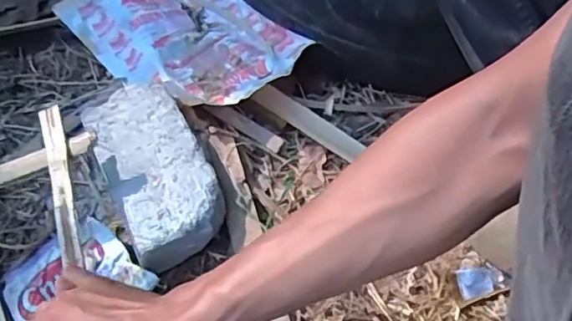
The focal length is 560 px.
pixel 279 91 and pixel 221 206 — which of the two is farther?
pixel 279 91

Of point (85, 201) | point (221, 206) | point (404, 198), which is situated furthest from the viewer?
point (85, 201)

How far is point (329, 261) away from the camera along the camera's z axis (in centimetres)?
33.9

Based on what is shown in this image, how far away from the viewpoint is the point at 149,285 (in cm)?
53.5

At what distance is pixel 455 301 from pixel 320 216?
25.2 cm

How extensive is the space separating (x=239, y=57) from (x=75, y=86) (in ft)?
0.701

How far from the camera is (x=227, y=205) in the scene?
1.866 feet

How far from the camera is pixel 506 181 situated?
317 mm

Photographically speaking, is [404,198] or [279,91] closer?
[404,198]

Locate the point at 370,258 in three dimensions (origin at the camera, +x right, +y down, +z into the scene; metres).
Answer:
(0.051, 0.059, 0.338)

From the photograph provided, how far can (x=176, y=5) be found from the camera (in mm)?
740

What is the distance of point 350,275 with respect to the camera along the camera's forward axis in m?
0.343

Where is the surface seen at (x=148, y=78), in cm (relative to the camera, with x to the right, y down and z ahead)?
(-16.7, -10.0, 68.0)

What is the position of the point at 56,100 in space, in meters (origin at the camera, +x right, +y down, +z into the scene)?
(-0.287, -0.075, 0.700)

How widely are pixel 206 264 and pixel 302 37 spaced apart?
0.285m

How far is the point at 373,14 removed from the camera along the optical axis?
0.570m

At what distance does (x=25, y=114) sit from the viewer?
0.679m

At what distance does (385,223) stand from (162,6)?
518 mm

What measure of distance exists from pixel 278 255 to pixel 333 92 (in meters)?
0.387

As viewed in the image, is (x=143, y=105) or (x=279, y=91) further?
(x=279, y=91)

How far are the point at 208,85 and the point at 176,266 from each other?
8.46 inches

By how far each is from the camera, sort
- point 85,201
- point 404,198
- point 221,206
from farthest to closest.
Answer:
point 85,201, point 221,206, point 404,198

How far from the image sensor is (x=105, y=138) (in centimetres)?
57.5
